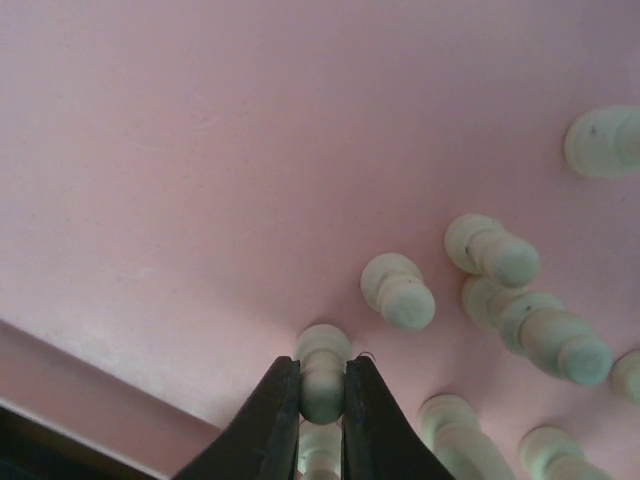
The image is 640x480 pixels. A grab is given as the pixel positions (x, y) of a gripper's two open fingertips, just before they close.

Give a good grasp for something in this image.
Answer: [[407, 300], [588, 268]]

